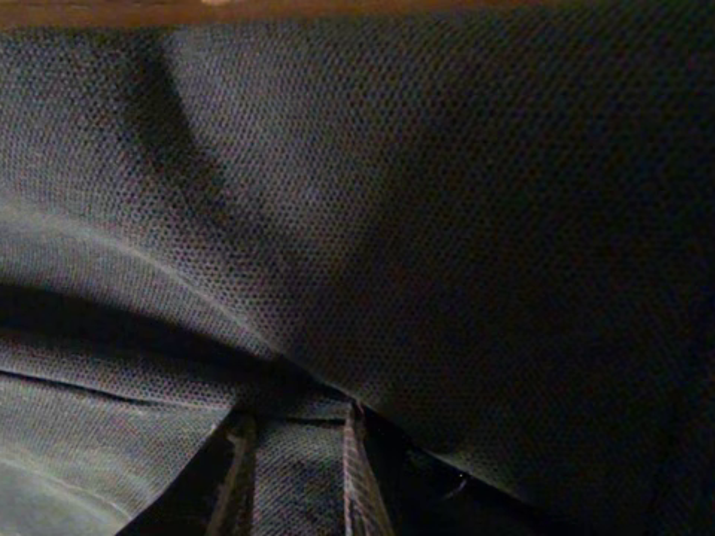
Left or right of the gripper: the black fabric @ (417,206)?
The answer is right.
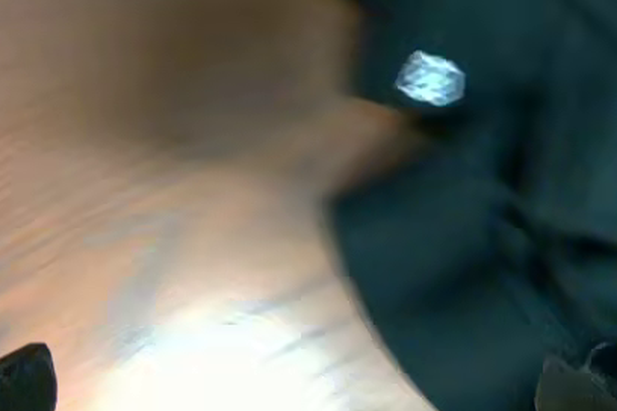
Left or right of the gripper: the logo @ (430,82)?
The answer is right.
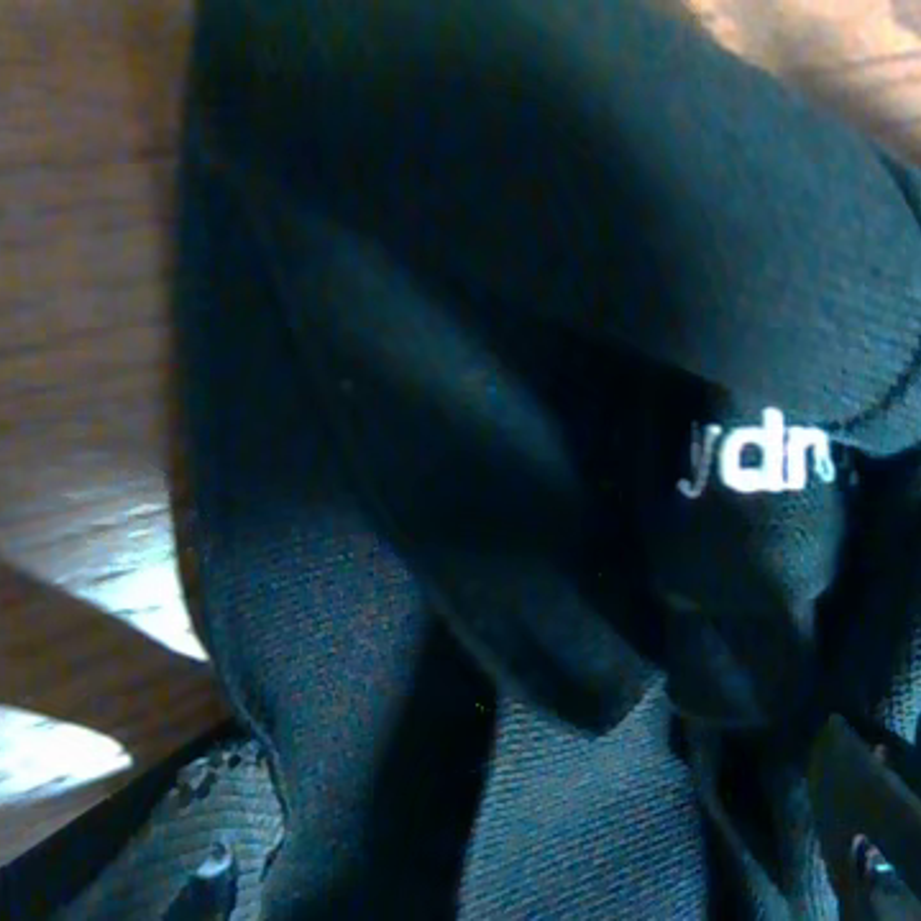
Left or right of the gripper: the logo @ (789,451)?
The answer is right.
